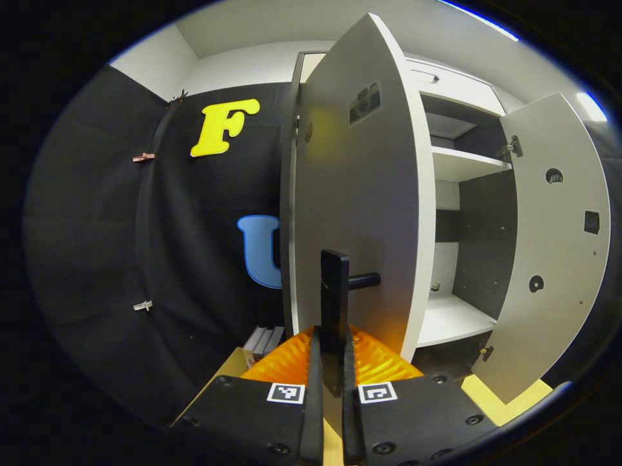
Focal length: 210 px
> Estimate the distance between the camera and pixel x=157, y=257.
713 millimeters.
> How far is pixel x=165, y=290 from me, looking through this camera?
726 millimeters.
> Work out which of pixel x=271, y=288 and pixel x=448, y=115 is closer to the camera.
Pixel x=448, y=115.
> Quick one: pixel x=367, y=325 or pixel x=162, y=204, which is farther out from the camera?
Pixel x=162, y=204.
> What's the depth of pixel x=271, y=208 in this frame?
757 millimeters.
